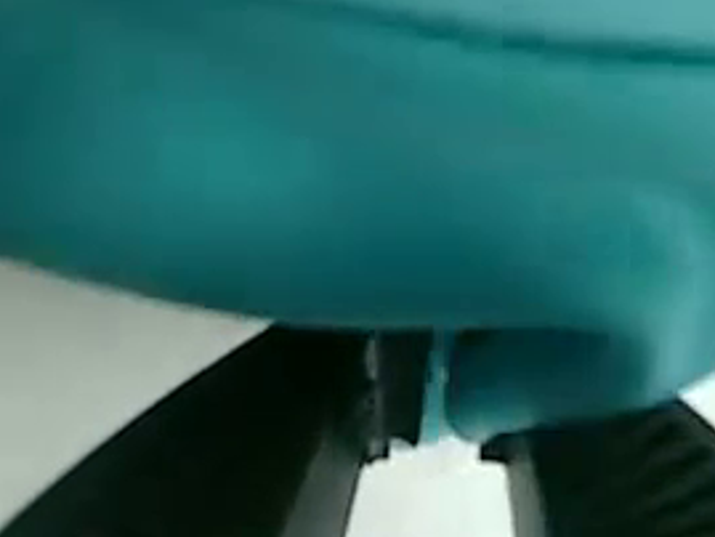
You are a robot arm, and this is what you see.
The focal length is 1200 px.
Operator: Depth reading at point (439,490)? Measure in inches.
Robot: 5.2 inches.
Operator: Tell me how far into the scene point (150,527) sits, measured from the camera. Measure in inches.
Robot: 3.8 inches.
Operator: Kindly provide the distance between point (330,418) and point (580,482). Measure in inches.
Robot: 0.9 inches.
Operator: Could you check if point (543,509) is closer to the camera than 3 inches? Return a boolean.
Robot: False
